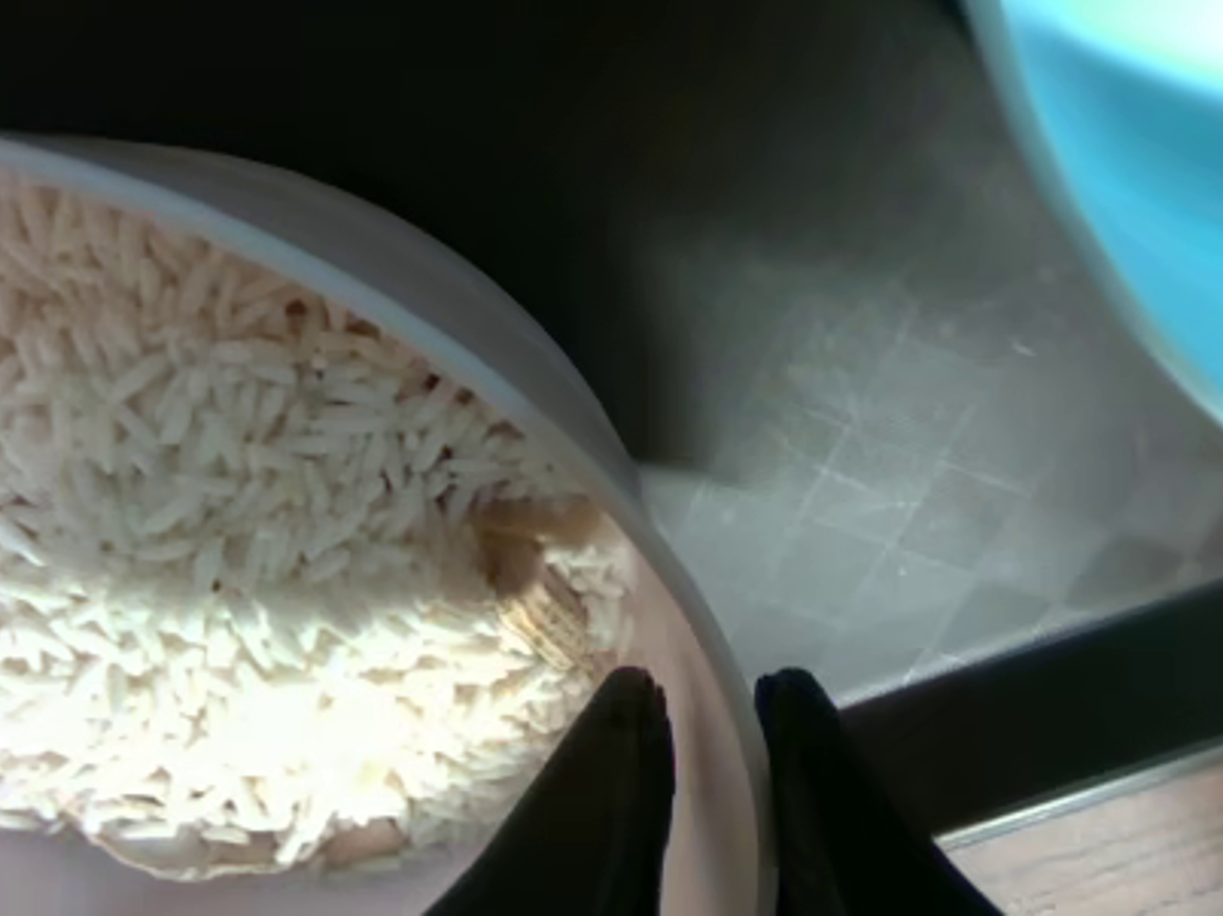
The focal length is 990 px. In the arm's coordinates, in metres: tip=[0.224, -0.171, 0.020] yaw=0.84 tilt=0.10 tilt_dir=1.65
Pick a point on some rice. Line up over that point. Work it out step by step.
Rice: at (120, 479)
Where the gripper would land: (687, 720)
Error right in the image: about -0.058 m
Error up in the image: about 0.018 m
Image right, in the arm's axes = (cos(yaw), sin(yaw)) = (cos(0.84), sin(0.84)) = (0.667, 0.745)
Image up, in the arm's axes = (-sin(yaw), cos(yaw)) = (-0.745, 0.667)
Move = error right * image right + error up * image up = -0.058 * (0.667, 0.745) + 0.018 * (-0.745, 0.667) = (-0.052, -0.031) m
Target = tip + move = (0.224, -0.171) + (-0.052, -0.031) = (0.172, -0.202) m
Length of the move = sqrt((-0.052)^2 + (-0.031)^2) = 0.061 m
Lined up before moving (within 0.02 m)? 0.061 >= 0.02, so no
